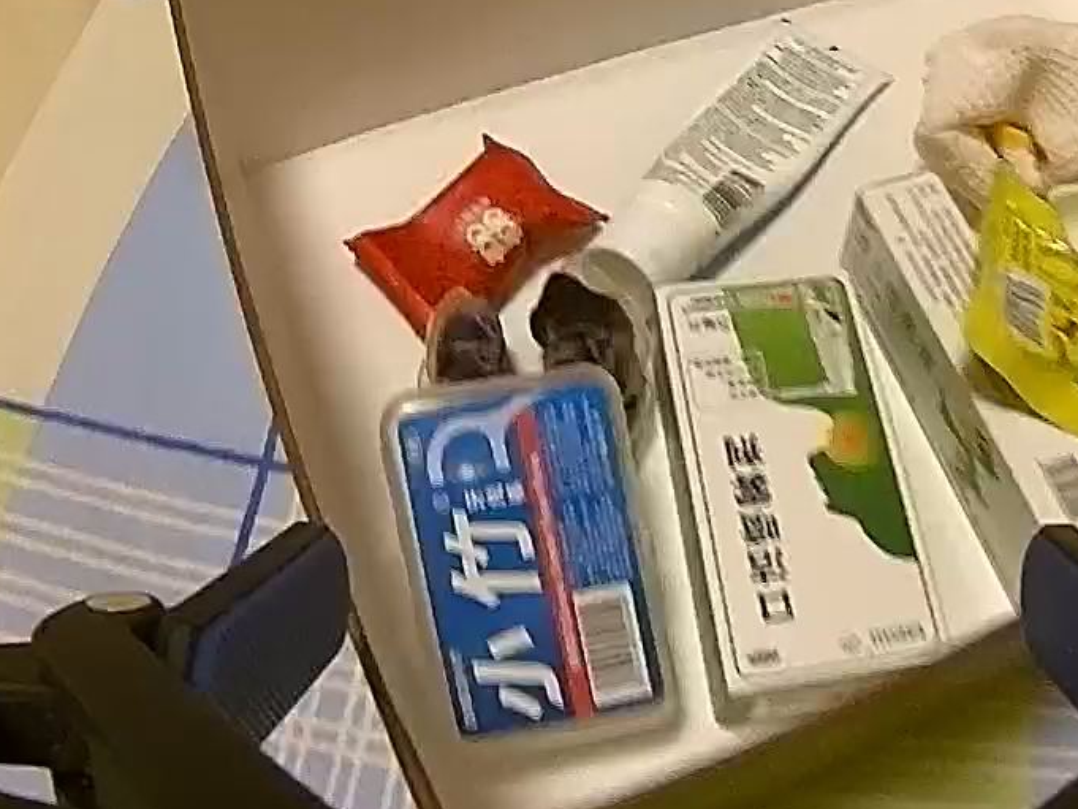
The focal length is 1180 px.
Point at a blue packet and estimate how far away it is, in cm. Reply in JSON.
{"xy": [531, 559], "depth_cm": 25.4}
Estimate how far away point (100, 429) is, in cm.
31.2
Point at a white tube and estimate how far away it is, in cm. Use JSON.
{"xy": [757, 160], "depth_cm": 37.0}
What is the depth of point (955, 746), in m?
0.283
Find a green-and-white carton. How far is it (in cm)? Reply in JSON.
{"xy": [797, 501], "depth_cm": 28.5}
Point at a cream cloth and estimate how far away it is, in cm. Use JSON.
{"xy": [1042, 97], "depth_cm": 35.0}
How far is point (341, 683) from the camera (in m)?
0.281
